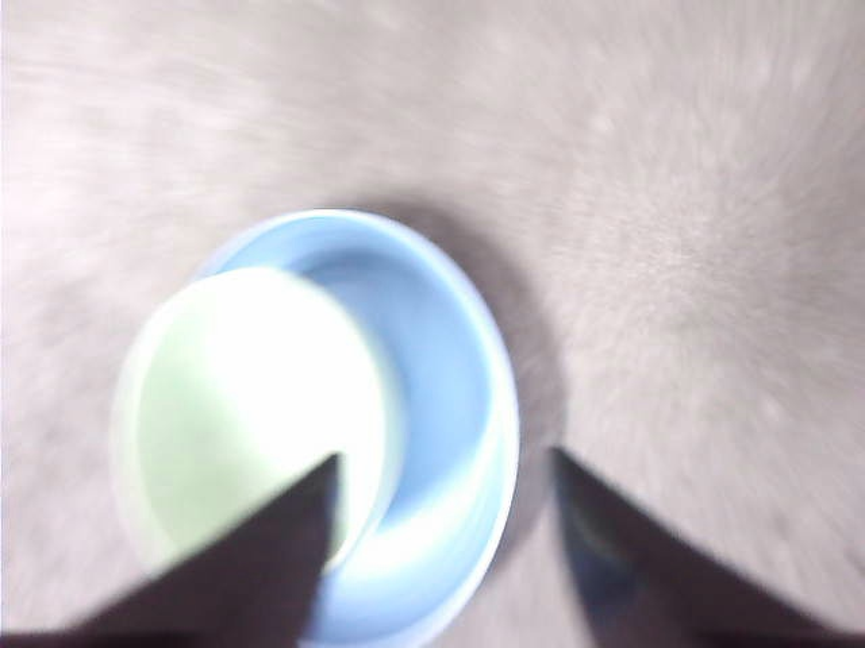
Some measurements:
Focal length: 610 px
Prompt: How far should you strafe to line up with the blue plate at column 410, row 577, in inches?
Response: Left 0.6 inches.

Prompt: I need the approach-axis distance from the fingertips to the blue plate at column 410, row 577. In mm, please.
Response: Approximately 97 millimetres.

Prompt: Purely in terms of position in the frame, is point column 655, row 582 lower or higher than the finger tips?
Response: Lower.

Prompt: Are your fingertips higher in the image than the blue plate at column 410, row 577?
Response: Yes.

